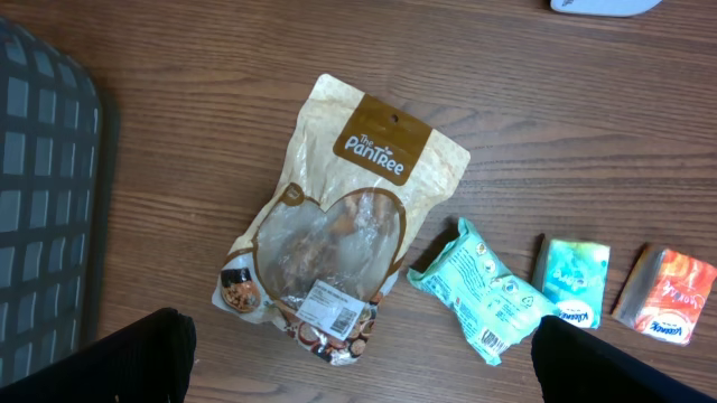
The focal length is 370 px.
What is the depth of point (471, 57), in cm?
33.3
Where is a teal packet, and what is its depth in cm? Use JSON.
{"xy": [499, 306], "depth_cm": 31.0}
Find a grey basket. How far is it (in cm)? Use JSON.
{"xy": [50, 102], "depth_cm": 24.8}
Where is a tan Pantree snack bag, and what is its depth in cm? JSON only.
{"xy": [374, 167], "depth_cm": 30.5}
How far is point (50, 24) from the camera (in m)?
0.345
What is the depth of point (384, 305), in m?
0.341
